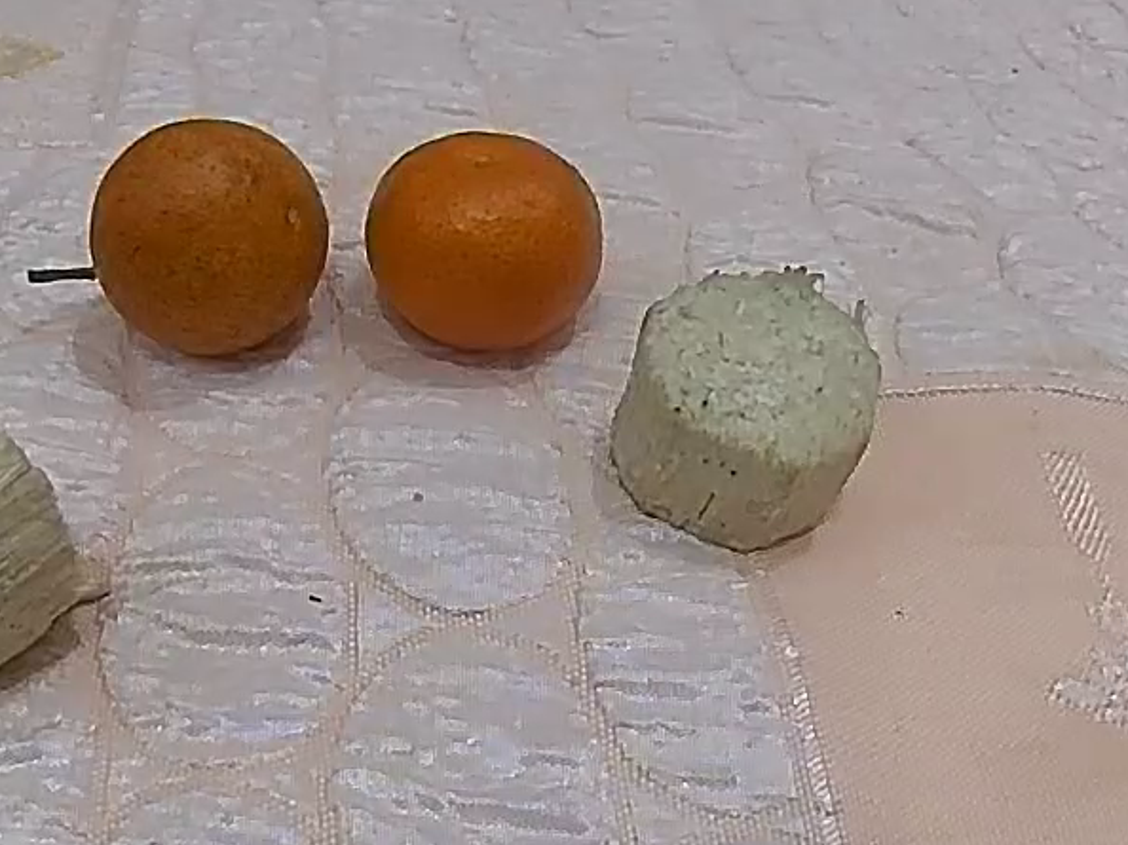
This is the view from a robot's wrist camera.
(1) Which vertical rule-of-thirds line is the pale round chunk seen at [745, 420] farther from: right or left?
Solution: left
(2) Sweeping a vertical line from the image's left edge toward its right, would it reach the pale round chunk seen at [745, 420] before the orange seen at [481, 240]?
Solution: no
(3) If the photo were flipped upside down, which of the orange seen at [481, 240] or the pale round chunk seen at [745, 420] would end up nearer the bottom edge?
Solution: the orange
